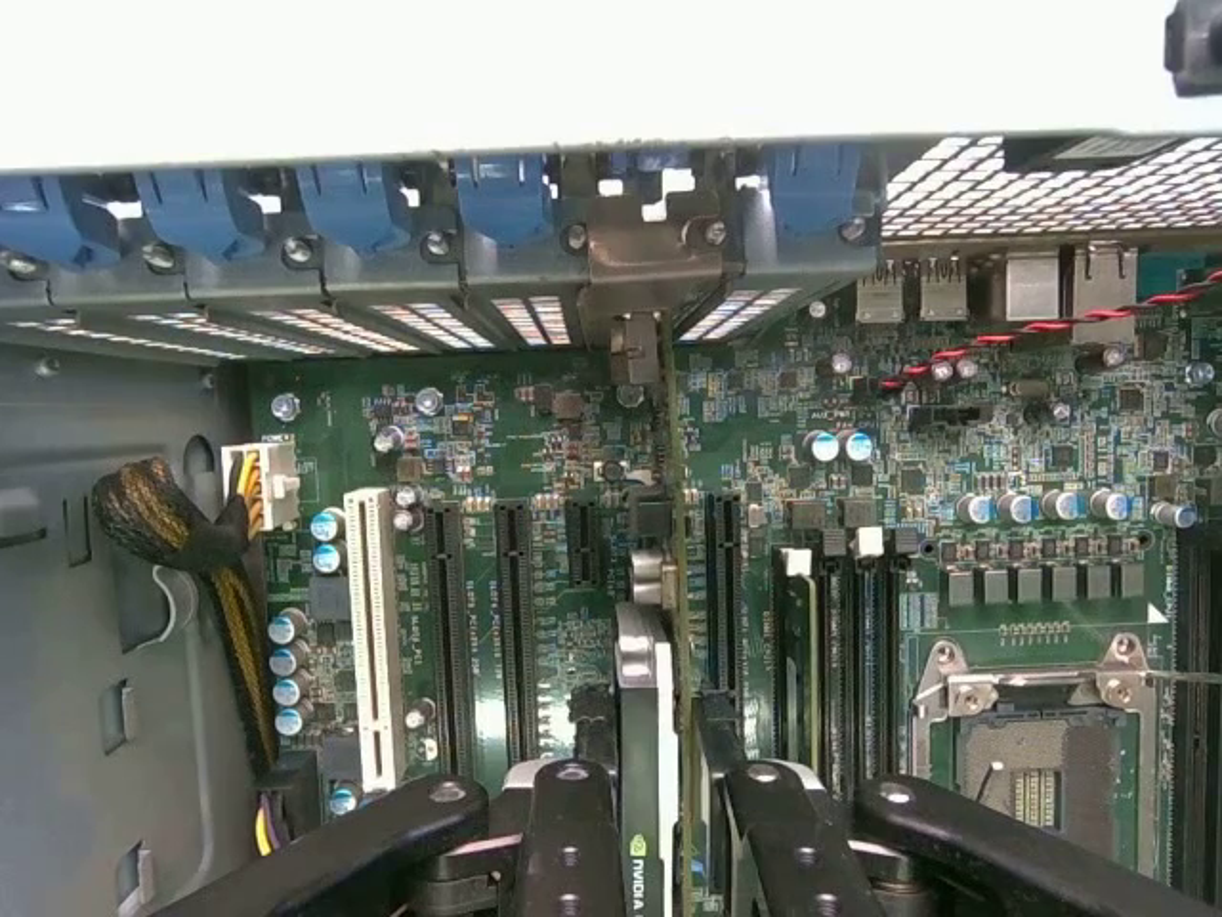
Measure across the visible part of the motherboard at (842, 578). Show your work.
Real size: about 27.6 cm
Opposite edges: (266, 563), (1179, 588)
Apparent size = sqrt((1179 - 266)^2 + (588 - 563)^2) = 913 px
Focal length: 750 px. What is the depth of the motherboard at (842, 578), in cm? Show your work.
Depth = focal length * real size / apparent size = 750 * 27.6 / 913 = 22.7 cm
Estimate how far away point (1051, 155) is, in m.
0.09
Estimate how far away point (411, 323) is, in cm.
15.0
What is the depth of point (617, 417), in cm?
22.1
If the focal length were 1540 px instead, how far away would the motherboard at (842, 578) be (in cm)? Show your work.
Depth = focal length * real size / apparent size = 1540 * 27.6 / 913 = 46.6 cm
